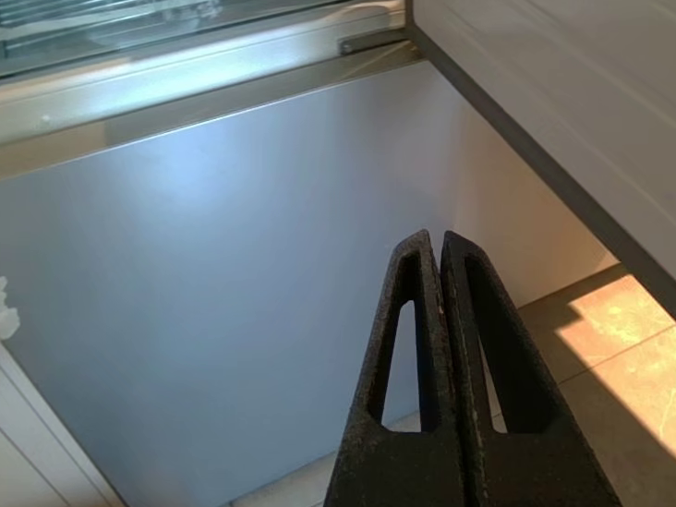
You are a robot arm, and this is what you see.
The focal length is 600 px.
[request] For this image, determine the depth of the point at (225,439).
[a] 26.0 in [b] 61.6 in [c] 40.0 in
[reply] [c] 40.0 in
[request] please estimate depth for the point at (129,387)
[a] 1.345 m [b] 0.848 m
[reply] [b] 0.848 m
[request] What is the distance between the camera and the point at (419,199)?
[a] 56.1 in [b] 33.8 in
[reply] [b] 33.8 in
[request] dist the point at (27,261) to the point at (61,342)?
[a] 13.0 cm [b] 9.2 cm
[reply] [a] 13.0 cm
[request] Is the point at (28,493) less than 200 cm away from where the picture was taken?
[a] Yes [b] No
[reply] [a] Yes
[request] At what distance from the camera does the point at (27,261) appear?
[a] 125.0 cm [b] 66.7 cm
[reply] [b] 66.7 cm
